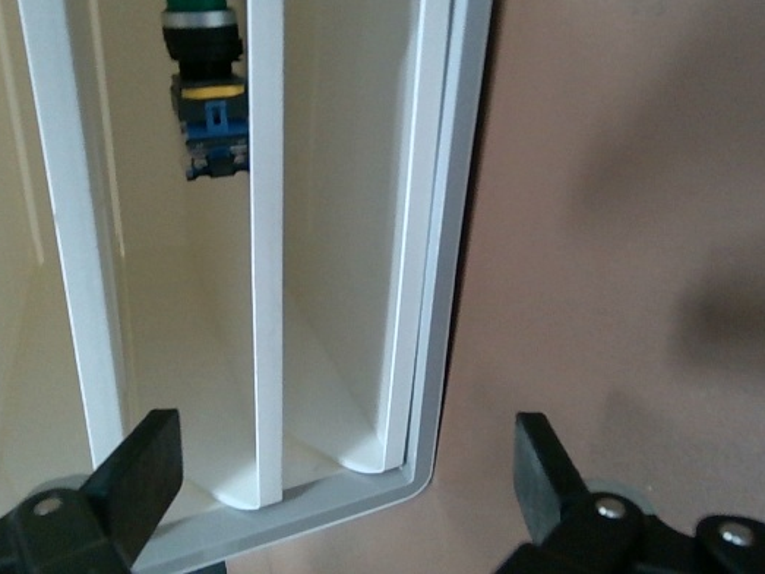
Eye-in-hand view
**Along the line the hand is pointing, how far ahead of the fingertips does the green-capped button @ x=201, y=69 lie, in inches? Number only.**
2.7

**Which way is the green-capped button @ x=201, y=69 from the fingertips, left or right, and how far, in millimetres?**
left 61

